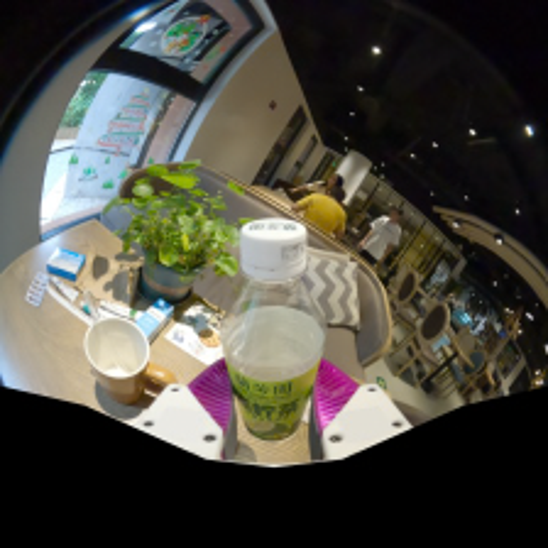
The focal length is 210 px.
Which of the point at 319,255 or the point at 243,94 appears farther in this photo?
the point at 243,94

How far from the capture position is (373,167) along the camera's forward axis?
488.7cm

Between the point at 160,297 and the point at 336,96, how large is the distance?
14.560ft

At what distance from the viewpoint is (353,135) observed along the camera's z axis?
4168 millimetres

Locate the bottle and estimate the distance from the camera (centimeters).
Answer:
(270, 343), 8.9 centimeters

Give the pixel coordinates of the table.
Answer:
(62, 343)

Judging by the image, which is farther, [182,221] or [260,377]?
[182,221]

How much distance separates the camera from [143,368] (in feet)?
0.627

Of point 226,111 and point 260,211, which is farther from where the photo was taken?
point 226,111

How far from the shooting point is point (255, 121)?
2.030 metres

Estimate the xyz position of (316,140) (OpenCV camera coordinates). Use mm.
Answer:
(1132, -3610, 4956)

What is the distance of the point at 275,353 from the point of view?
0.290ft

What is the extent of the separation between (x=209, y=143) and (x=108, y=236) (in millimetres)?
1560

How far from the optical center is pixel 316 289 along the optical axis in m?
1.134

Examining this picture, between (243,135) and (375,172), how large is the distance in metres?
4.452

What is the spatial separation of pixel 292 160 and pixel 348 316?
4.439 metres

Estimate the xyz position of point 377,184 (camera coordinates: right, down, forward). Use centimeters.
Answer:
(293.7, -252.2, 523.9)

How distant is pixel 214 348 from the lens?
16.53 inches

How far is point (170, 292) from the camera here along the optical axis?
1.336 feet
